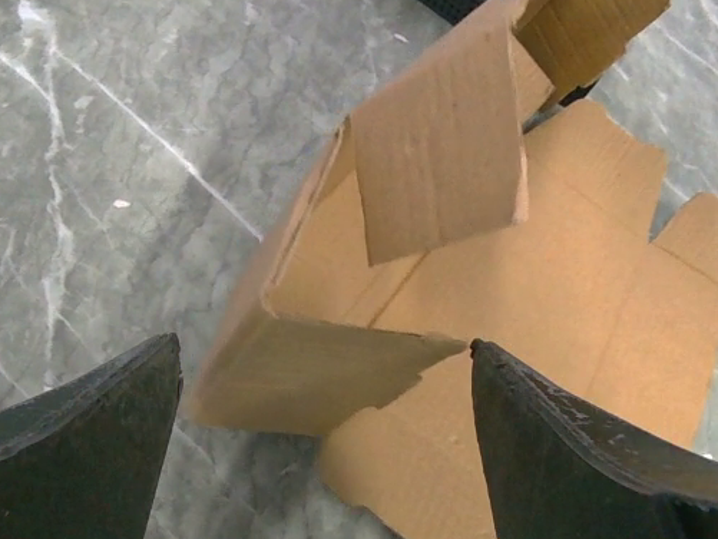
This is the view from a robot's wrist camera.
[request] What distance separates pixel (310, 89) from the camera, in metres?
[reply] 0.309 metres
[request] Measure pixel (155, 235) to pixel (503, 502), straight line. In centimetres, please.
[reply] 17.8 centimetres
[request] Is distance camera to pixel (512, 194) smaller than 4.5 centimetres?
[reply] no
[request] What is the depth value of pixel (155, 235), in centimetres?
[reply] 24.4 centimetres
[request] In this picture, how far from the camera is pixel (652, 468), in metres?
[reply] 0.074 metres
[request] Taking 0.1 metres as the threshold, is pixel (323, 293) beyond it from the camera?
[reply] yes
